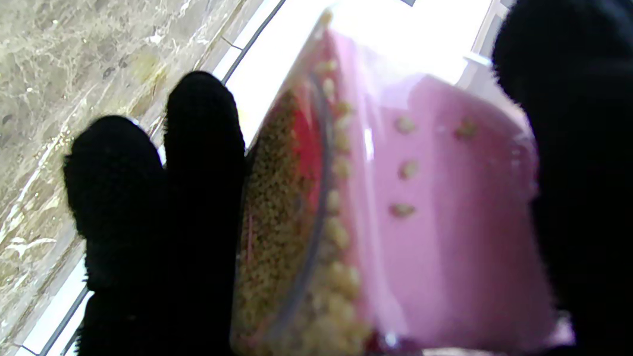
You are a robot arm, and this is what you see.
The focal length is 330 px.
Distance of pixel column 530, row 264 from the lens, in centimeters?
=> Roughly 6.3 centimeters.
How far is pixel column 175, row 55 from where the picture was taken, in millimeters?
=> Roughly 345 millimeters.
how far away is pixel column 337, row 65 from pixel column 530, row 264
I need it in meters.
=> Roughly 0.054 meters.
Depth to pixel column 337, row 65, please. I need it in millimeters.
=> Roughly 66 millimeters.
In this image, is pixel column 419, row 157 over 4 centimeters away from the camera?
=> Yes.
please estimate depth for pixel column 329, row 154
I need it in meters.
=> Roughly 0.062 meters.
